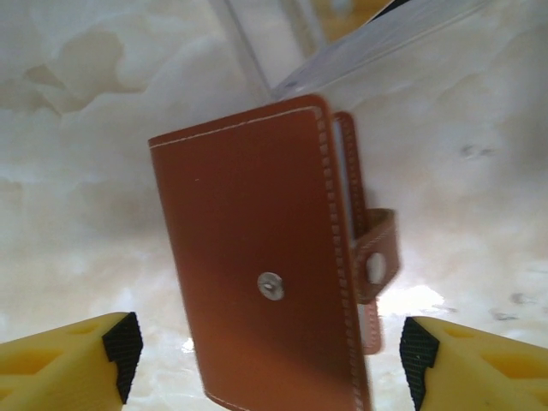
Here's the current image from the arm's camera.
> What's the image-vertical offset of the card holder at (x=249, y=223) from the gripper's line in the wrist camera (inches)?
0.9 inches up
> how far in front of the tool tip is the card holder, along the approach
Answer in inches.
0.7 inches
